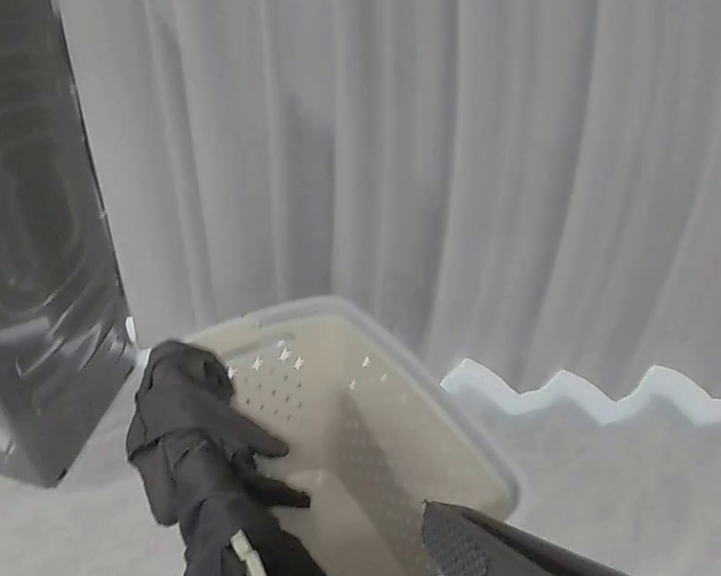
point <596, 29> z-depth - 24.4 in
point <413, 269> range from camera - 34.1 in
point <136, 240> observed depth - 34.2 in
